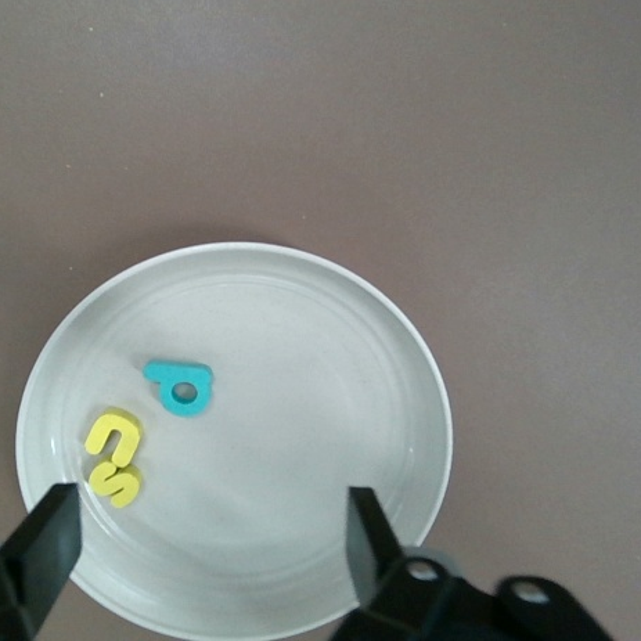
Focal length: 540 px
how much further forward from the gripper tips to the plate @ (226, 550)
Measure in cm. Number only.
10.4
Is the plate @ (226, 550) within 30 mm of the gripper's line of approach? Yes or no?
no
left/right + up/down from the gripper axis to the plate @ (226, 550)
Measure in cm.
0.2 to the left, 7.7 down
